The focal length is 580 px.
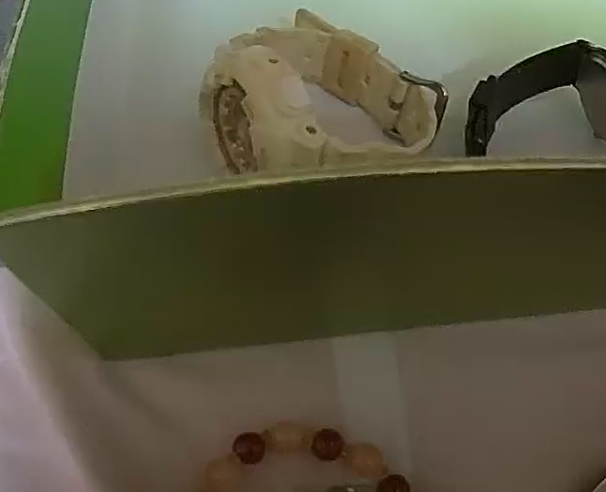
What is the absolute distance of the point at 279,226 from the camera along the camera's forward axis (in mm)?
94

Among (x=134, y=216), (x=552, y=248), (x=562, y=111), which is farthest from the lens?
(x=562, y=111)

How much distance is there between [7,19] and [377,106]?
166 mm

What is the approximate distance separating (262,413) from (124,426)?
35mm

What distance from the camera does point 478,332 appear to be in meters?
0.15

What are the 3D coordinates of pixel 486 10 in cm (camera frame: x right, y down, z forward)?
(7.2, -9.7, 21.1)

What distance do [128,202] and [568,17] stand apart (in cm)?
21.0

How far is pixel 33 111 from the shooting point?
110 millimetres

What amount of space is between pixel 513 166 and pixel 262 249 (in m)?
0.04

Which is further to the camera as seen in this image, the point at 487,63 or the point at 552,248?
the point at 487,63

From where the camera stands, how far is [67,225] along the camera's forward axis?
85 millimetres

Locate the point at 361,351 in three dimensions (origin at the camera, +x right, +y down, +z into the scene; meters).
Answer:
(0.015, 0.027, 0.145)

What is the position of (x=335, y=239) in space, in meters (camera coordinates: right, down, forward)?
(0.006, -0.001, 0.100)

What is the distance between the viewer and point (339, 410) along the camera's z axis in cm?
13.8

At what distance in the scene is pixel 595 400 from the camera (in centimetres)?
13.8

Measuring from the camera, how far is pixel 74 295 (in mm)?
108

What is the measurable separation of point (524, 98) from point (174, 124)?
0.11m

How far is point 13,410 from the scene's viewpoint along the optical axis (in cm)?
13.7

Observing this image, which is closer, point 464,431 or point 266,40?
point 464,431

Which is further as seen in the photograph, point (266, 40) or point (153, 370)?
point (266, 40)

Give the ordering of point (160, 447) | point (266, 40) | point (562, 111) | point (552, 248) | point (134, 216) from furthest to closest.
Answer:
point (562, 111), point (266, 40), point (160, 447), point (552, 248), point (134, 216)

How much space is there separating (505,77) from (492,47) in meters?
0.04

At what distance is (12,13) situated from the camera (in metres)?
0.22
